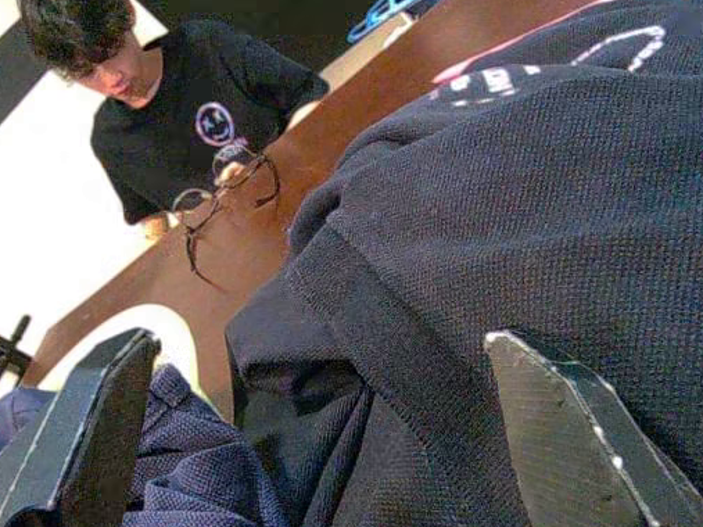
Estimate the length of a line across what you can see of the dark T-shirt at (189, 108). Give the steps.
Actual span ~ 39.2 cm
Endpoints: (107, 174), (268, 47)
Span in pixels = sqrt((268 - 107)**2 + (174 - 47)**2) = 205 px
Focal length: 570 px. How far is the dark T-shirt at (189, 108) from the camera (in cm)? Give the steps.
Depth = focal length * actual span / span in pixels = 570 * 39.2 / 205 = 109.0 cm
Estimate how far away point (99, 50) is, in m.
0.91
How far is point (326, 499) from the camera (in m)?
0.20
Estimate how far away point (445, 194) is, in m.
0.12
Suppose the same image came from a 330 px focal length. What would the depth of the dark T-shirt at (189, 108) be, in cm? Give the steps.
Depth = focal length * actual span / span in pixels = 330 * 39.2 / 205 = 63.1 cm
